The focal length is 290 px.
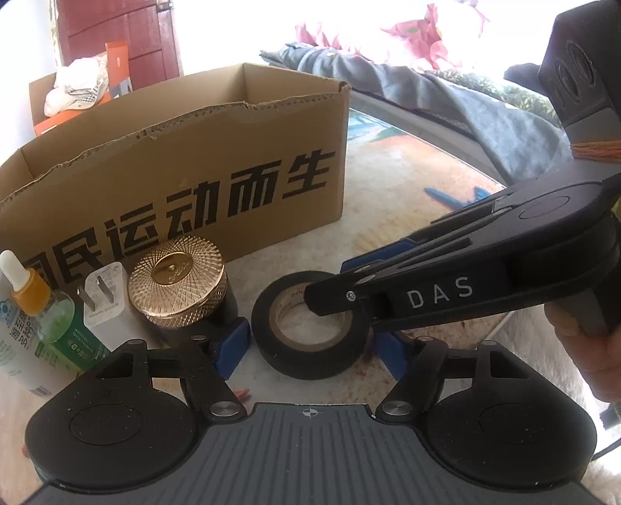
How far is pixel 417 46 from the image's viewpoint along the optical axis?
2.052 feet

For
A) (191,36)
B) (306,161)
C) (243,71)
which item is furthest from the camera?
(191,36)

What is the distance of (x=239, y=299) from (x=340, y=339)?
0.236ft

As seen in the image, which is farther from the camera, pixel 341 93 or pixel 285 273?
pixel 285 273

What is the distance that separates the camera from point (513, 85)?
34.5 cm

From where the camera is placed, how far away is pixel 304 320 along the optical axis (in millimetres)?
166

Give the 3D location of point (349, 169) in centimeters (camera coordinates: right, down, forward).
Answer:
(3.9, -9.2, 29.7)

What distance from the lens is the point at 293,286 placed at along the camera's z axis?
168mm

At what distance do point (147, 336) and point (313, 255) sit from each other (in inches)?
4.80

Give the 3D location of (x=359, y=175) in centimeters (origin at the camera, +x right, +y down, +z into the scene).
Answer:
(4.9, -8.2, 28.8)

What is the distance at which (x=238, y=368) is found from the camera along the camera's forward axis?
146 millimetres

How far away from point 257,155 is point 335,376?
0.13 meters

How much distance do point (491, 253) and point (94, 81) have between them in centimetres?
134.7

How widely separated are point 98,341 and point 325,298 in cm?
12.8

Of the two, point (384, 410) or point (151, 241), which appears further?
point (151, 241)

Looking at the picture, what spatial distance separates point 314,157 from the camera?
178 mm

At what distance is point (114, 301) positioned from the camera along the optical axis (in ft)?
0.39

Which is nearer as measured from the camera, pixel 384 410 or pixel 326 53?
pixel 384 410

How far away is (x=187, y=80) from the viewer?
0.27 m

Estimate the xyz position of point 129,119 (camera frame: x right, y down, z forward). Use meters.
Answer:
(-0.206, -0.154, 0.255)

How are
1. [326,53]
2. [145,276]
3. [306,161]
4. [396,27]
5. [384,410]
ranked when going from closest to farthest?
[384,410], [145,276], [306,161], [326,53], [396,27]

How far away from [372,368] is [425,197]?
181 mm

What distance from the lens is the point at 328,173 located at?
19.3 cm
